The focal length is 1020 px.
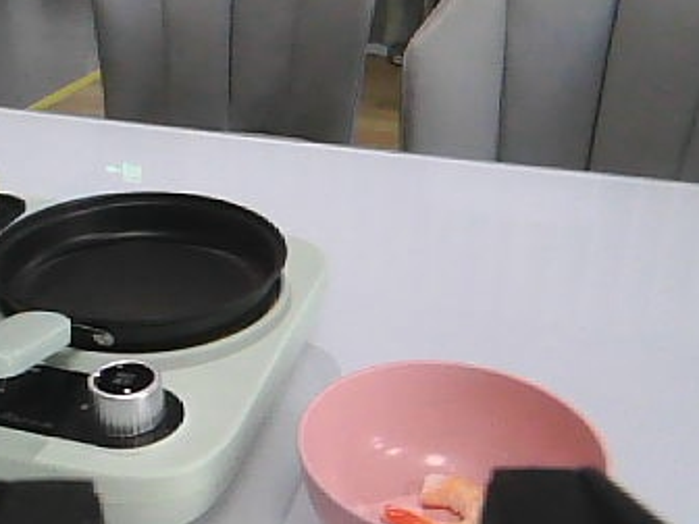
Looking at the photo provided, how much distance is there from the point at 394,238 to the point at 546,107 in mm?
644

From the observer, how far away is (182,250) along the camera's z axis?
1.999 feet

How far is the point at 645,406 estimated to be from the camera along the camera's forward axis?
592 millimetres

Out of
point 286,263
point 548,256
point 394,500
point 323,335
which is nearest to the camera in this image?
point 394,500

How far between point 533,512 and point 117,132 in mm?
909

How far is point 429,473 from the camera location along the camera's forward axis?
0.492m

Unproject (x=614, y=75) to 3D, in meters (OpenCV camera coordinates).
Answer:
(0.335, -0.236, 1.340)

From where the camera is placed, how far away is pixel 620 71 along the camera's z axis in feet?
4.378

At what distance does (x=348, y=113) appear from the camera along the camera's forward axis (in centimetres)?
178.8

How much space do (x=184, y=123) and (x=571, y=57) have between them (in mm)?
787

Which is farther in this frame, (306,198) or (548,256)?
(306,198)

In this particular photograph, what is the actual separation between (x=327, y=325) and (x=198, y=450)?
0.232 m

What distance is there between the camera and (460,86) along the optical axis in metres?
1.320

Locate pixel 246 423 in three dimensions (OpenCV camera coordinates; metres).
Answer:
(-0.046, 0.072, 0.457)

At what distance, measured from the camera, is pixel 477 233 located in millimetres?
793

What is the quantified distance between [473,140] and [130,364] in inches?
37.53

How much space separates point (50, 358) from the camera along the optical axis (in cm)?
48.5

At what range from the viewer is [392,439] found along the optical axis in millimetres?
493

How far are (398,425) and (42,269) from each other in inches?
8.96

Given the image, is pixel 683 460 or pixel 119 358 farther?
pixel 683 460

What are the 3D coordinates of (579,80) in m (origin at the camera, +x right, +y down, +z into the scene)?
(0.294, -0.234, 1.351)

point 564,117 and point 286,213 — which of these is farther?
point 564,117

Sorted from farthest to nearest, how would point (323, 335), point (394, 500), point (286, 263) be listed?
point (323, 335) → point (286, 263) → point (394, 500)
